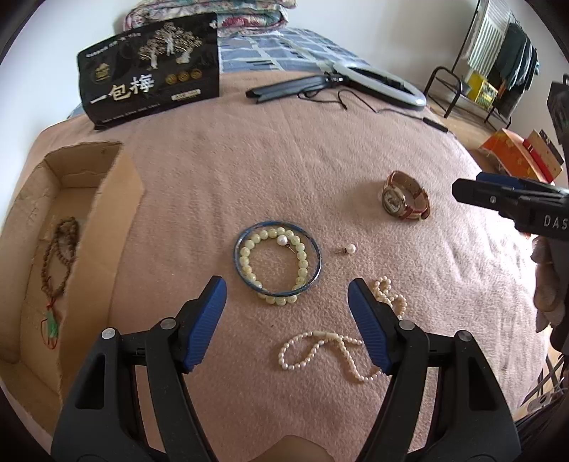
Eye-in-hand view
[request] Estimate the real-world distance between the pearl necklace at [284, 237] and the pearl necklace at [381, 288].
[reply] About 9.4 centimetres.
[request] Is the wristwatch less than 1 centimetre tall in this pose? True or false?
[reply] False
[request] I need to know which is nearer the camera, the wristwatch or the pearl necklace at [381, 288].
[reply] The nearer one is the pearl necklace.
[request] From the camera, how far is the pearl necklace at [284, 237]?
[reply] It's roughly 17.9 centimetres from the lens.
